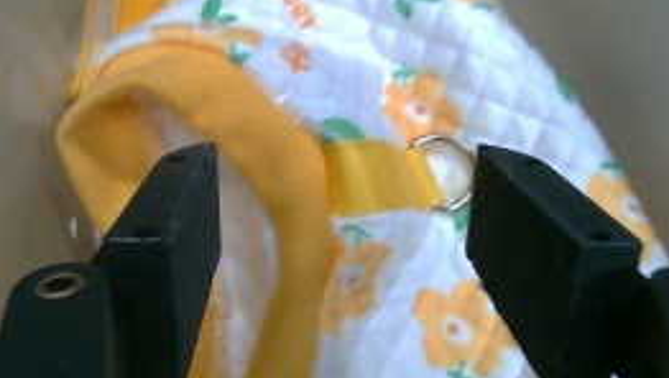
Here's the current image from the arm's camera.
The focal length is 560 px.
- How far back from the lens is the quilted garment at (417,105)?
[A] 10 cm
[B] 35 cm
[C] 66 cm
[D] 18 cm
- D
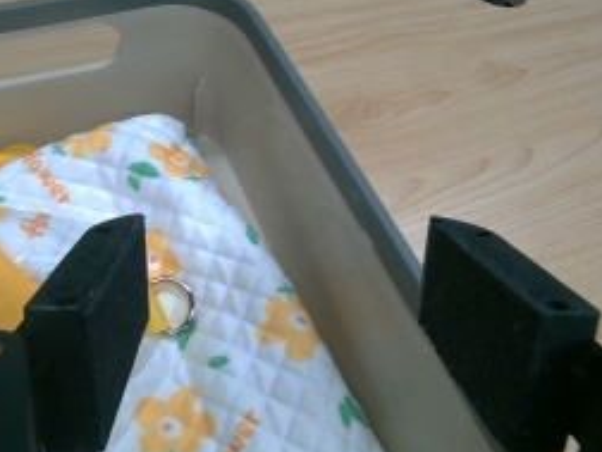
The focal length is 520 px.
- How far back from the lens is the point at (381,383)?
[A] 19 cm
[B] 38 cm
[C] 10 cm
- A
